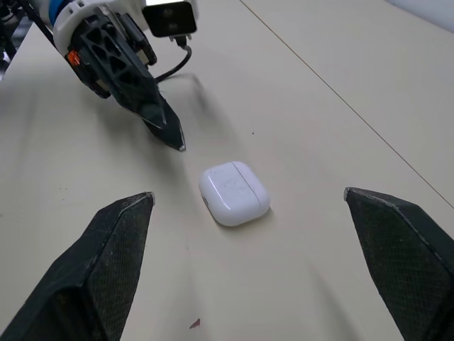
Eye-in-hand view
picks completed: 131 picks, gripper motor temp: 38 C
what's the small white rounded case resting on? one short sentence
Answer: It's resting on a pale, flat tabletop.
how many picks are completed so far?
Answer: 131 picks
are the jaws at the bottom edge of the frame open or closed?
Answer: open
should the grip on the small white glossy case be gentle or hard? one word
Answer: gentle
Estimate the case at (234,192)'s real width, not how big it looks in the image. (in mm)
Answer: 47 millimeters.
